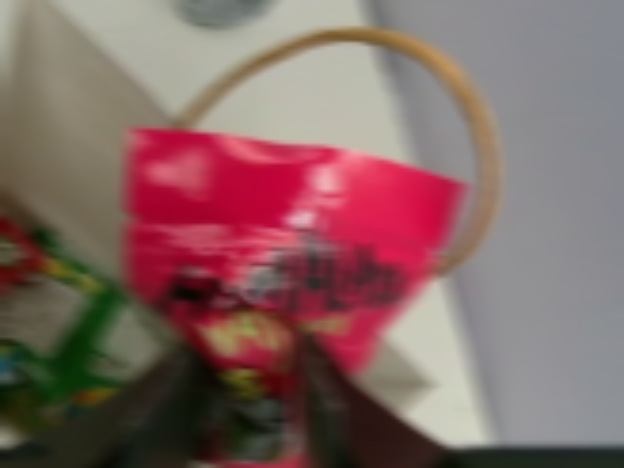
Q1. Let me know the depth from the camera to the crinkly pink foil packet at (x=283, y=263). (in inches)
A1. about 5.0 inches

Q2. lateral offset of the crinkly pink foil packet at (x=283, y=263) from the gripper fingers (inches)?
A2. right 0.3 inches

